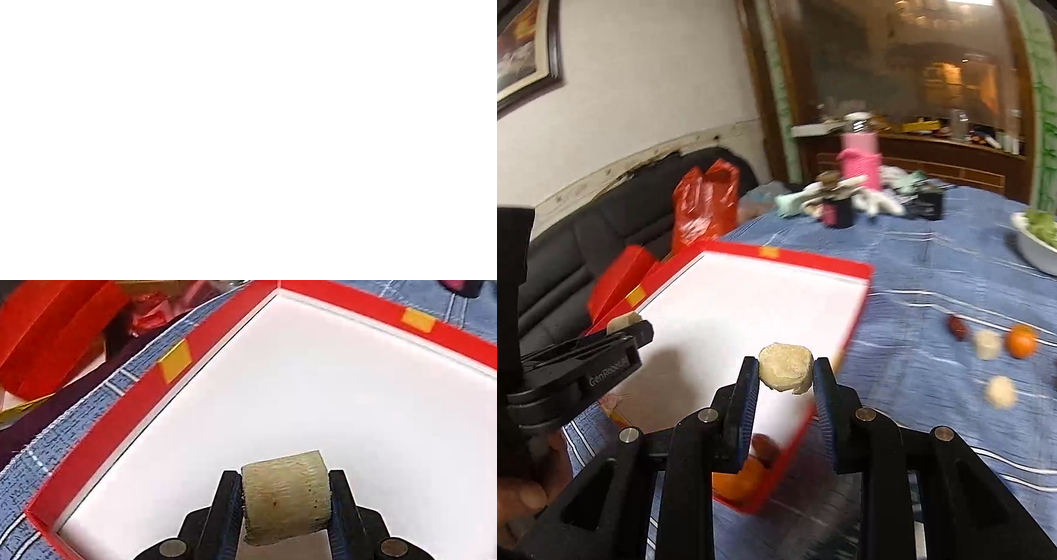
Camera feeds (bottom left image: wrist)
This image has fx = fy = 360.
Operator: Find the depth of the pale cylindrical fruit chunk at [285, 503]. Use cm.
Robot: I'd estimate 10.1 cm.
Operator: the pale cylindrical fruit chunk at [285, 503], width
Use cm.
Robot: 2.6 cm wide.
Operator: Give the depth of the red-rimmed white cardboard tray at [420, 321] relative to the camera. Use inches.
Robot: 10.2 in, roughly.
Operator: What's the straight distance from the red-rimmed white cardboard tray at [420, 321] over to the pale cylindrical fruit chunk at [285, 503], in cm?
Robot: ~21.1 cm
